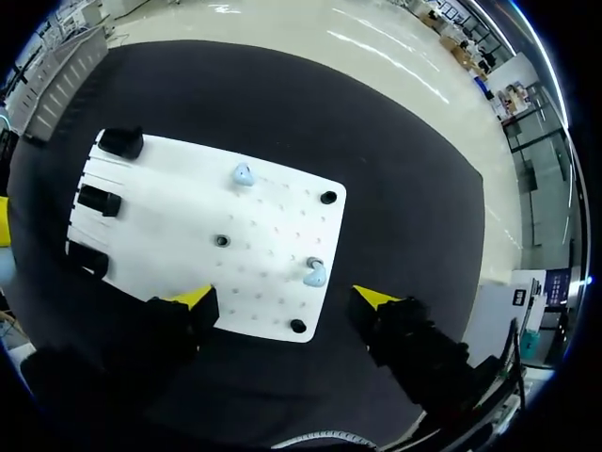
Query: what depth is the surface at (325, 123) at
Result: 20 cm
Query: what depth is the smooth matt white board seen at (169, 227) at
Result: 15 cm
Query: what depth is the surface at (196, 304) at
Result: 8 cm
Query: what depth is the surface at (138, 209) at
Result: 15 cm
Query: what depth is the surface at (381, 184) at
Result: 21 cm
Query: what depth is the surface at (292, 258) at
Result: 17 cm
